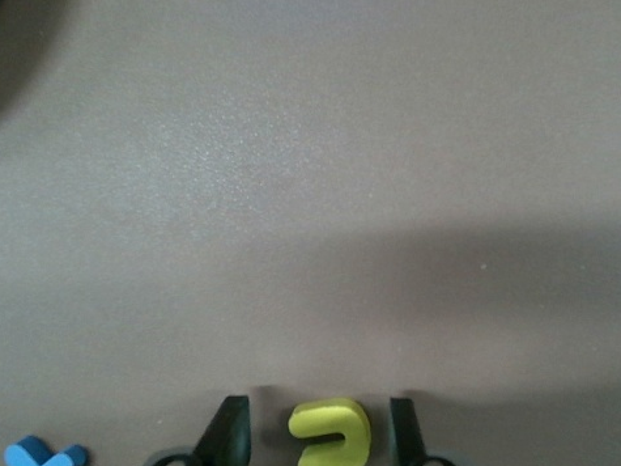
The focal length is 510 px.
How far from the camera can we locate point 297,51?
0.162 m

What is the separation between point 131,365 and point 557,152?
0.155 m

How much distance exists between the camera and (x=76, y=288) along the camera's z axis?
0.178m

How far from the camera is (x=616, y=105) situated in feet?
0.477

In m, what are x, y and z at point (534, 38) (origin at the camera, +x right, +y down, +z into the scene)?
(0.068, -0.059, 0.149)

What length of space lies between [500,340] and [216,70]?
12.5 centimetres

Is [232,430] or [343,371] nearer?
[232,430]

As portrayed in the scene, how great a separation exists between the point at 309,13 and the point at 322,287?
8.7cm

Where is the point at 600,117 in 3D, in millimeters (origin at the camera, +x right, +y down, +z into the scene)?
(88, -35, 146)

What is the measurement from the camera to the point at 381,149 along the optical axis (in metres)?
0.158

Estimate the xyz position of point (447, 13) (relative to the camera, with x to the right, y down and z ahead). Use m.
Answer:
(0.042, -0.068, 0.153)

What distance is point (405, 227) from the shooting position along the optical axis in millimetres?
158

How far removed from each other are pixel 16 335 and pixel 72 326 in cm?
2.1

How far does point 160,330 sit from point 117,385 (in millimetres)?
25

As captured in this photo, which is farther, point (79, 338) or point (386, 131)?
point (79, 338)

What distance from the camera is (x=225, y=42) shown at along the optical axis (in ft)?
0.545

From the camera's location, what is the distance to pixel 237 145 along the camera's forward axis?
0.546 feet

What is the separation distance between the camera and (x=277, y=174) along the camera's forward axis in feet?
0.539

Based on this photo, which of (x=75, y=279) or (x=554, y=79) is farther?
(x=75, y=279)

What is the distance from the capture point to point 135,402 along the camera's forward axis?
0.176 meters

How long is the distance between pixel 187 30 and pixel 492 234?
0.385 ft
